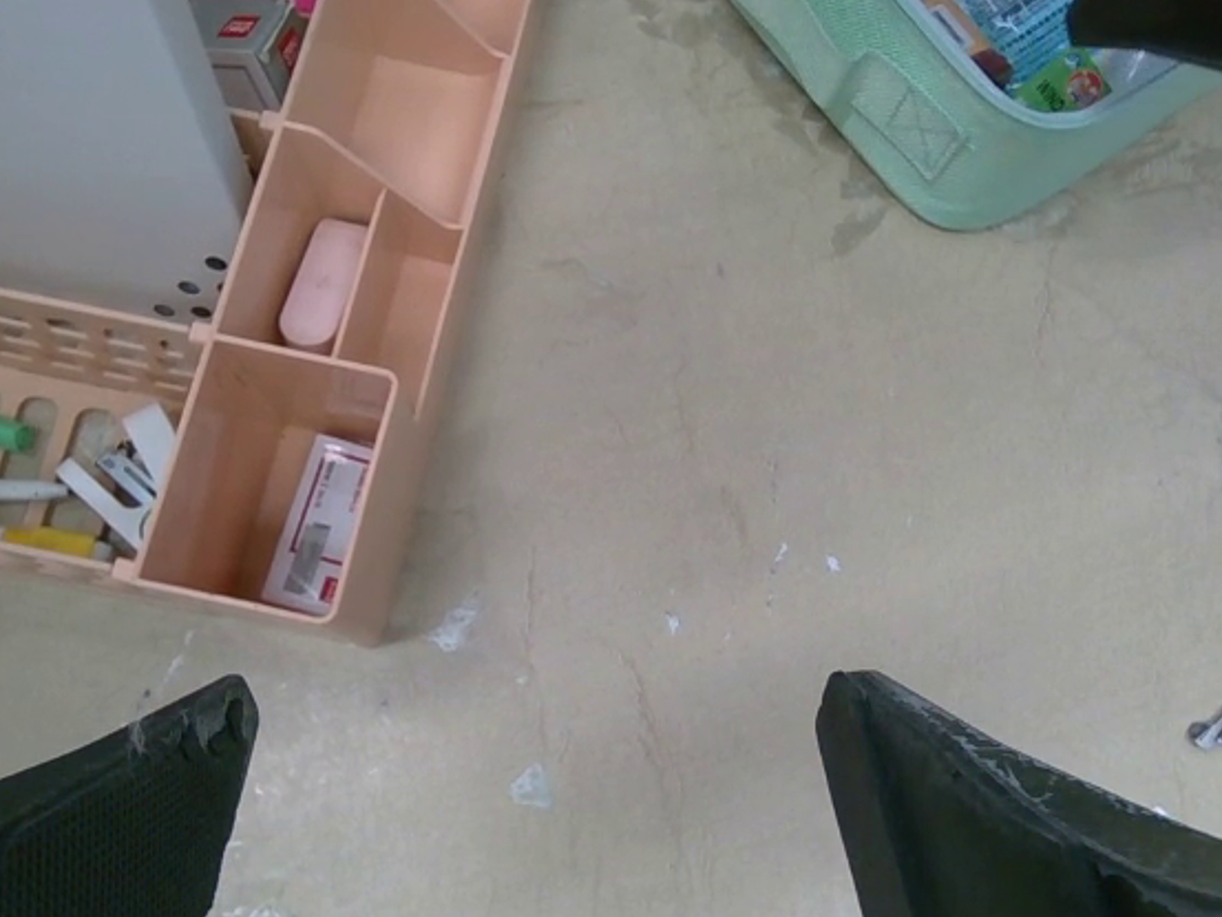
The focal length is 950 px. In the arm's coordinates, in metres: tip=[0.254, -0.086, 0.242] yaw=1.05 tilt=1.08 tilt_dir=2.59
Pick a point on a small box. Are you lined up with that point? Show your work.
Small box: pixel (241, 60)
Where the gripper would land, going straight down: (552, 743)
Offset right in the image ≈ -0.112 m
Offset up in the image ≈ 0.231 m
Image right, in the arm's axes = (cos(yaw), sin(yaw)) = (cos(1.05), sin(1.05)) = (0.498, 0.867)
Image up, in the arm's axes = (-sin(yaw), cos(yaw)) = (-0.867, 0.498)
Move = offset right × image right + offset up × image up = -0.112 × (0.498, 0.867) + 0.231 × (-0.867, 0.498) = (-0.256, 0.018) m
New position = tip + move = (0.254, -0.086) + (-0.256, 0.018) = (-0.002, -0.068) m
Length of the move = √((-0.256)² + 0.018²) = 0.257 m
Lined up (within 0.02 m)? 0.257 ≥ 0.02, so no
